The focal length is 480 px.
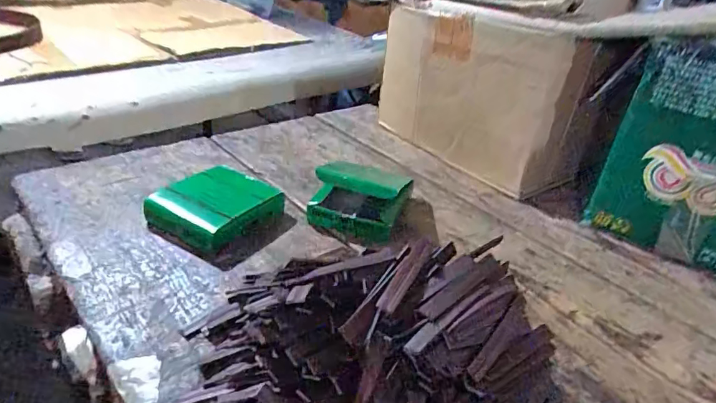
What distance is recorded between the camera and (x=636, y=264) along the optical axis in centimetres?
60.3

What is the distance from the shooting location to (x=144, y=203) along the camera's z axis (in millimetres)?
607

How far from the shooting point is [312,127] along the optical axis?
900 millimetres

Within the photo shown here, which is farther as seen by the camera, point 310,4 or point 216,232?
point 310,4

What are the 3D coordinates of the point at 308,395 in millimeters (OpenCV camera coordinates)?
(-36, 142, 348)

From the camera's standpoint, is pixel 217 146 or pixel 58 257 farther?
pixel 217 146

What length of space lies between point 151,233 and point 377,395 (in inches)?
14.46

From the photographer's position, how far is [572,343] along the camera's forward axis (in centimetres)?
47.2

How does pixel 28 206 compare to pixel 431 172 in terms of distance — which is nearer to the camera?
pixel 28 206

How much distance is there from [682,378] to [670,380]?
1.5 cm

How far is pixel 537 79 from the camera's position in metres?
0.67

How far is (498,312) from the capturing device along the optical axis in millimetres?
367

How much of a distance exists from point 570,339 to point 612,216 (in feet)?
0.80

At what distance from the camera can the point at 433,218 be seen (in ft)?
2.16

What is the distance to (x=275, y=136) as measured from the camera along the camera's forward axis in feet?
2.86

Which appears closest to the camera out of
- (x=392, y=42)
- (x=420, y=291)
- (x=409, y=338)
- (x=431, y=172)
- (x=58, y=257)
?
(x=409, y=338)

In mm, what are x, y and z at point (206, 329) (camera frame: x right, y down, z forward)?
(-140, 118, 439)

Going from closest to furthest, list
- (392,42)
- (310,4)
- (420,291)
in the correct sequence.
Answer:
1. (420,291)
2. (392,42)
3. (310,4)

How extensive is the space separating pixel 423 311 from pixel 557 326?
222 millimetres

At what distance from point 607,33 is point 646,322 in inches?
13.28

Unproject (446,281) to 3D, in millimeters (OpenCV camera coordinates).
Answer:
(69, 62, 370)

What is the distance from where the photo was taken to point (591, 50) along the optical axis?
0.60 m

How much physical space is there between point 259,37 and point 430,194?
104.4cm
